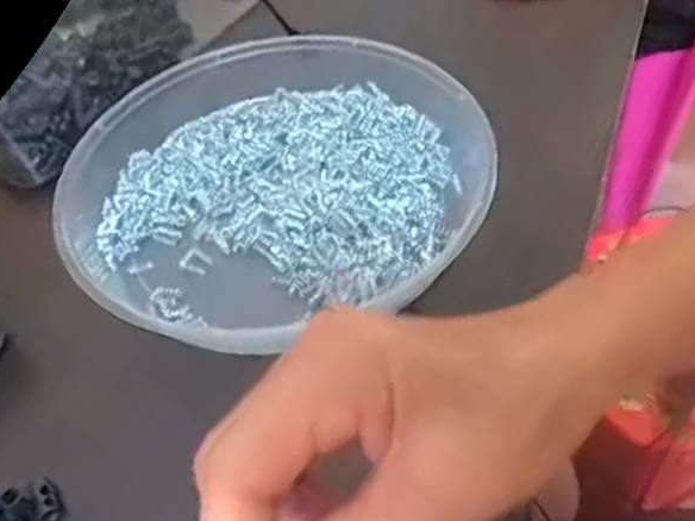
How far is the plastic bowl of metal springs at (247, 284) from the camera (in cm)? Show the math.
Edge pixels: (53, 193), (493, 193)
Physical span ≈ 25.0 cm
Span in pixels = 493 - 53 = 440 px
Focal length ≈ 720 px
Distance from the camera = focal length × physical span / span in pixels = 720 × 25.0 / 440 = 40.9 cm
